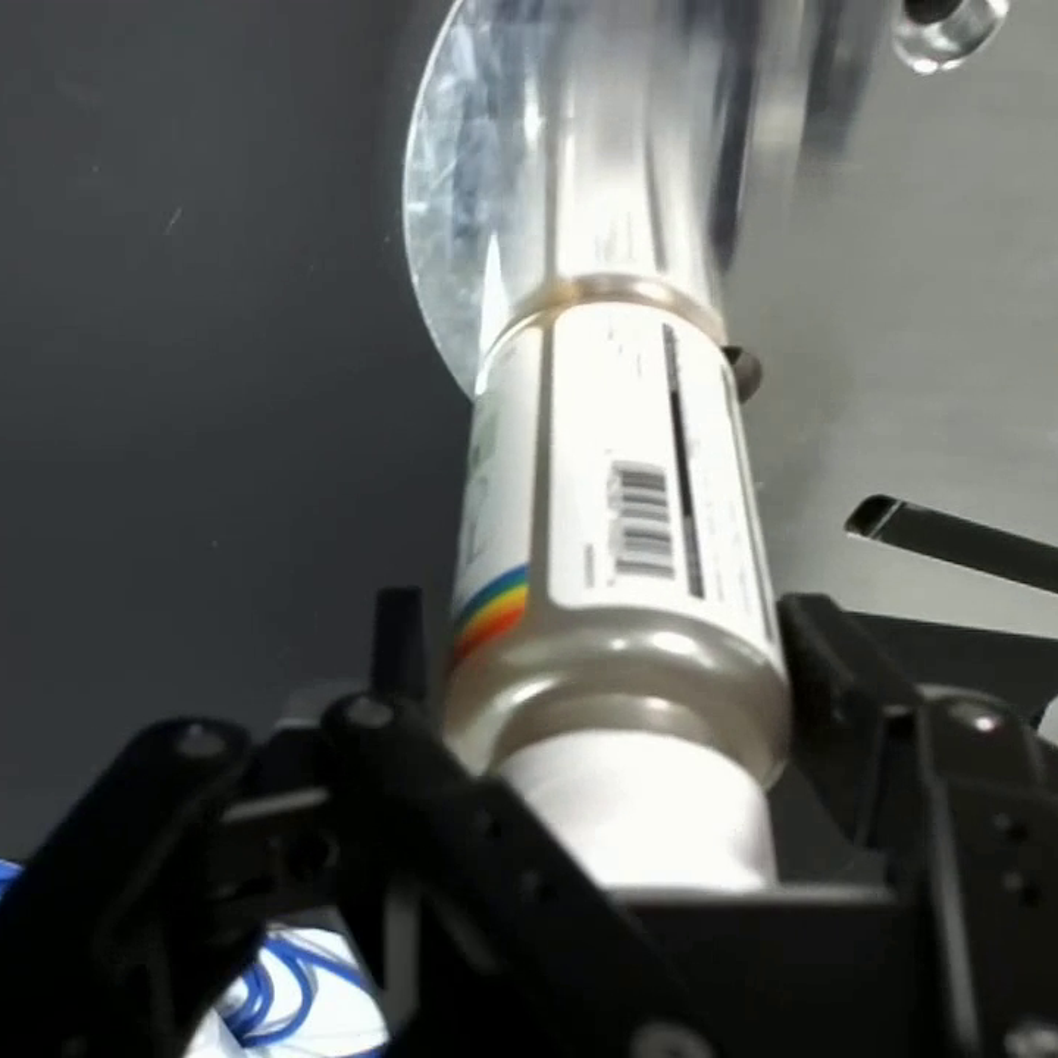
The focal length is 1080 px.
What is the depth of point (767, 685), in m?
0.138
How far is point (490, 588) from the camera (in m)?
0.147
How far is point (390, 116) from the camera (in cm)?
19.8
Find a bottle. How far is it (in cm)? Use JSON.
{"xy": [619, 700], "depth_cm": 13.4}
